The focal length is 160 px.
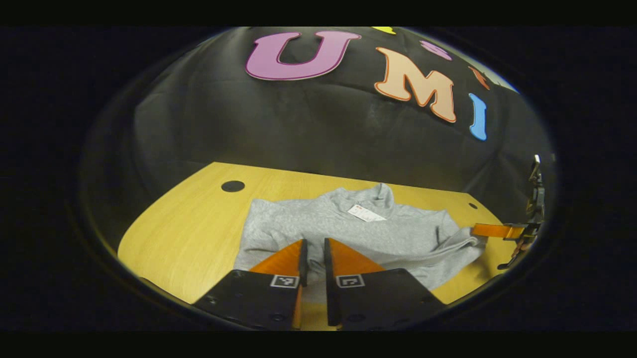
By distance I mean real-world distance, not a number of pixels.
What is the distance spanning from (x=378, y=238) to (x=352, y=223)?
0.058 metres

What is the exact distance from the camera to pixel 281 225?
0.239 metres

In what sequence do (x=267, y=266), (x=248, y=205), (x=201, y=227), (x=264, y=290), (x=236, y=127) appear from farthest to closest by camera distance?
1. (x=236, y=127)
2. (x=248, y=205)
3. (x=201, y=227)
4. (x=267, y=266)
5. (x=264, y=290)

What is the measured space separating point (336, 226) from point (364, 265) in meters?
0.161

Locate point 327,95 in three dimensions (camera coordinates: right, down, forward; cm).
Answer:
(2.4, -27.6, 37.6)

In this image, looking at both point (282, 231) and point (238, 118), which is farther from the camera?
point (238, 118)

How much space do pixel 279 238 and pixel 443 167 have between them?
615mm

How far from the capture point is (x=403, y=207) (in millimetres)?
339

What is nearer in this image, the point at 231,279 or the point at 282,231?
the point at 231,279

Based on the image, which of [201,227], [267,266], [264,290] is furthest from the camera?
[201,227]

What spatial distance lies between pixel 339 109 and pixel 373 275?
1.448 ft

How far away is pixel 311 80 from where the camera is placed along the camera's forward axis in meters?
0.350

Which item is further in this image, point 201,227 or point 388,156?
point 388,156

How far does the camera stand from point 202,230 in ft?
0.654

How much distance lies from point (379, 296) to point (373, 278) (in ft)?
0.057

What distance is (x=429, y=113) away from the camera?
0.381 meters

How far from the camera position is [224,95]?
0.346 metres

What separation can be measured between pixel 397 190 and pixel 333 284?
49.4 centimetres

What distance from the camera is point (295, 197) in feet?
1.170

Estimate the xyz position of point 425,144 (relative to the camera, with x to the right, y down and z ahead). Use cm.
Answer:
(37.3, -15.3, 45.1)

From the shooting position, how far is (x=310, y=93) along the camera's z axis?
377 mm

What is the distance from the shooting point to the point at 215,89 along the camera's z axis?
0.324 metres

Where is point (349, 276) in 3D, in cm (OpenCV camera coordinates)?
(1.8, 6.4, 7.9)
